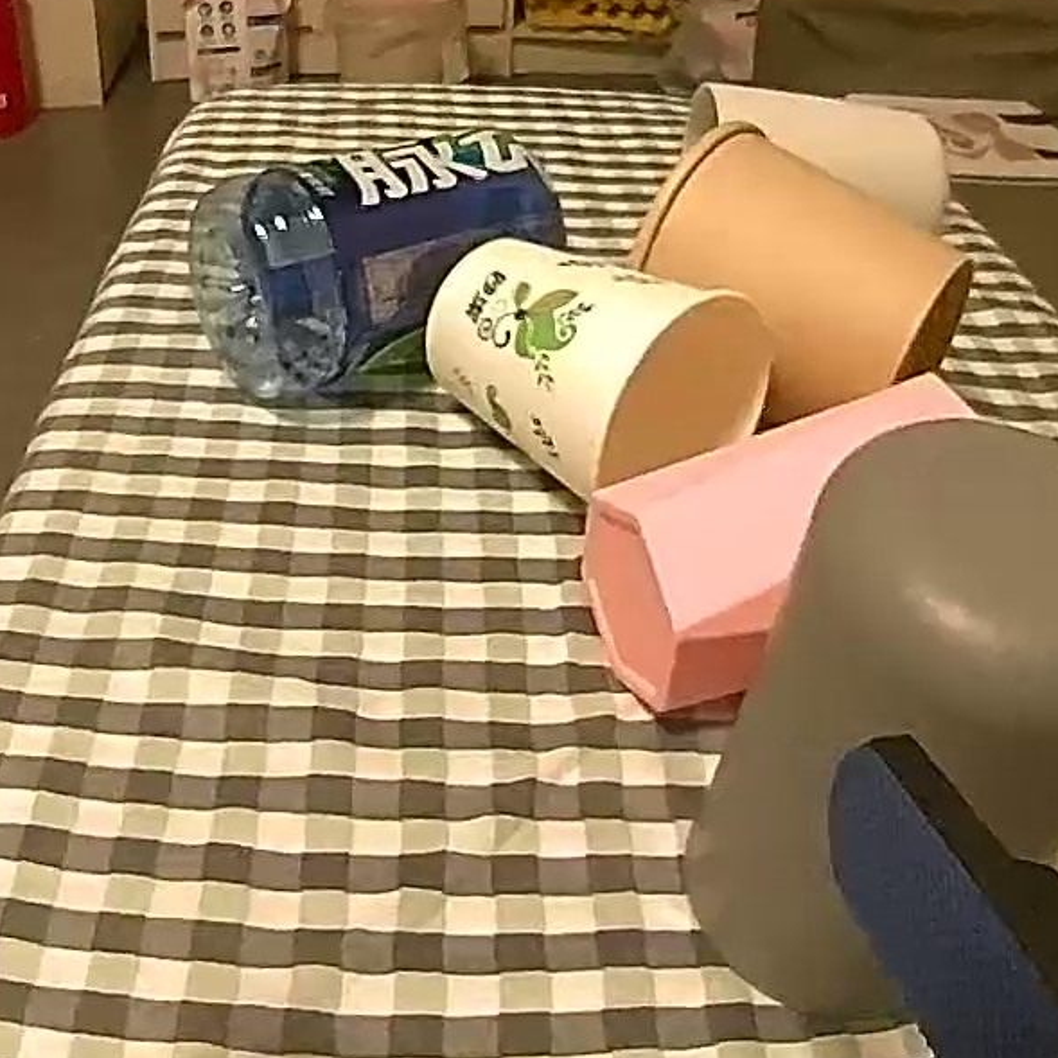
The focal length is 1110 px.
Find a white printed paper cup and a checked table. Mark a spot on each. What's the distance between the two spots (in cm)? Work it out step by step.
White printed paper cup: at (595, 358), depth ≈ 26.9 cm
Checked table: at (343, 636), depth ≈ 26.8 cm
Offset across the image ≈ 9.2 cm
Depth offset = 26.9 - 26.8 = 0.1 cm
Straight-line distance = √(offset across the image² + depth offset²) = √(9.2² + 0.1²) = 9.2 cm
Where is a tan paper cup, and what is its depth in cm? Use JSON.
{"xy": [811, 277], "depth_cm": 29.4}
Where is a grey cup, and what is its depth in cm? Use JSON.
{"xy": [945, 708], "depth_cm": 13.7}
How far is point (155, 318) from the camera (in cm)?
38.7
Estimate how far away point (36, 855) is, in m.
0.214
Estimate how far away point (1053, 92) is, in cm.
115.9
